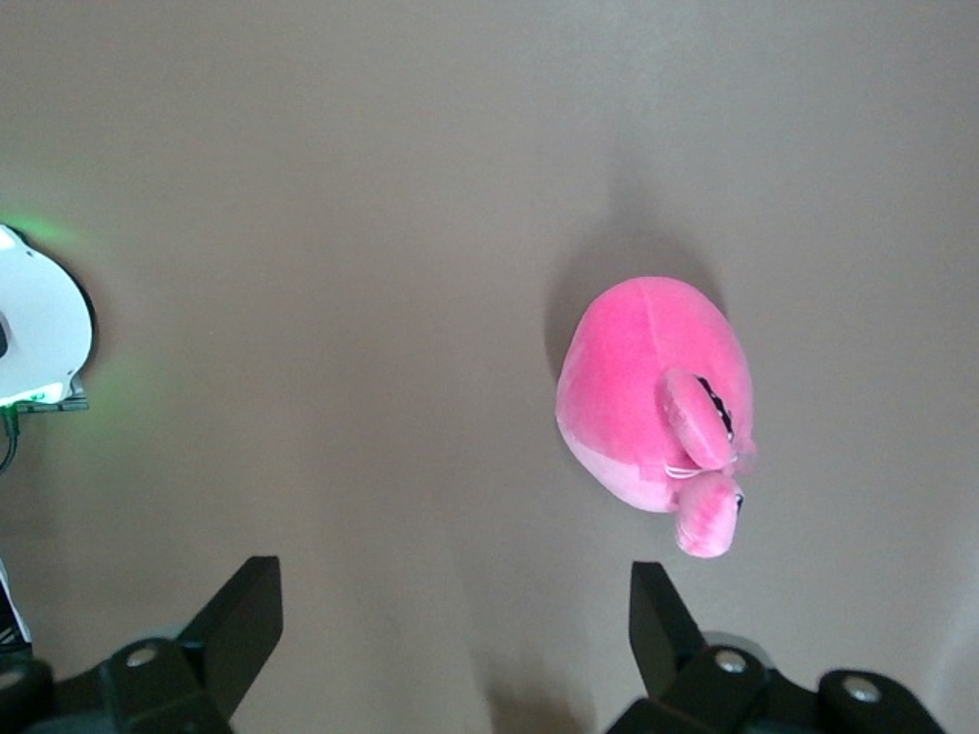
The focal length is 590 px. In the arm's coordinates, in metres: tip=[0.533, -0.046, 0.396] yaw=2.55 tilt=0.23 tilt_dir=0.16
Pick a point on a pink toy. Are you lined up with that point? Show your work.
Pink toy: pixel (653, 386)
Going straight down, the gripper lands at: (552, 340)
Offset right in the image ~ 0.077 m
Offset up in the image ~ -0.005 m
Image right, in the arm's axes = (cos(yaw), sin(yaw)) = (cos(2.55), sin(2.55)) = (-0.830, 0.558)
Image up, in the arm's axes = (-sin(yaw), cos(yaw)) = (-0.558, -0.830)
Move = offset right * image right + offset up * image up = 0.077 * (-0.830, 0.558) + (-0.005) * (-0.558, -0.830) = (-0.061, 0.047) m
Target = tip + move = (0.533, -0.046) + (-0.061, 0.047) = (0.472, 0.001) m
Distance to move = sqrt((-0.061)**2 + 0.047**2) = 0.077 m
Lined up (within 0.02 m)? 0.077 >= 0.02, so no
